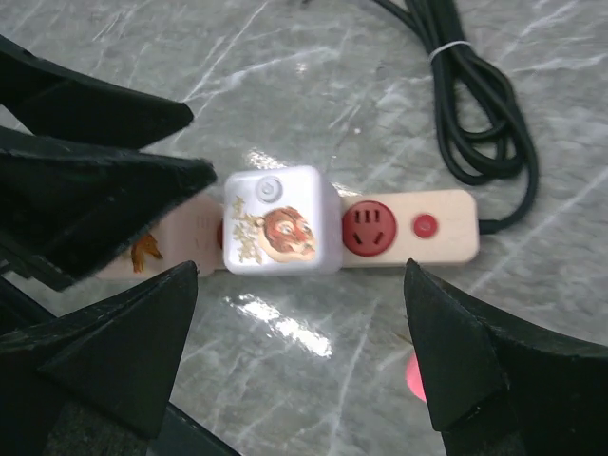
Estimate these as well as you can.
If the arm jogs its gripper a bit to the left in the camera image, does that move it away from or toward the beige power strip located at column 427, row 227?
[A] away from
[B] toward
A
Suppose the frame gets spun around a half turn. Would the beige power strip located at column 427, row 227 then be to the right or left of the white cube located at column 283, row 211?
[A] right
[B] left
B
